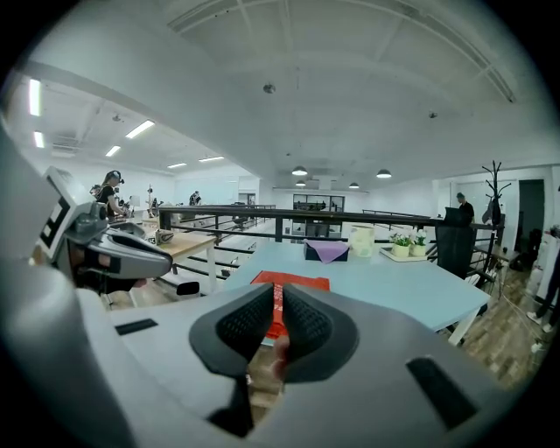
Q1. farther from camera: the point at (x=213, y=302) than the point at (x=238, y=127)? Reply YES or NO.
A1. NO.

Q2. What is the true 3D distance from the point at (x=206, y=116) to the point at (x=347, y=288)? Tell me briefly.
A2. Just about 2.78 metres.

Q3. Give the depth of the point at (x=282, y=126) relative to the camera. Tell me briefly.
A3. Around 3.29 metres.

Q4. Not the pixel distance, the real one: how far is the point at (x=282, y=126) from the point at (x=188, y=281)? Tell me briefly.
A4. It comes to 4.12 metres.

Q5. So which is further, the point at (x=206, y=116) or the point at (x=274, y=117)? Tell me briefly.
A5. The point at (x=274, y=117), by depth.

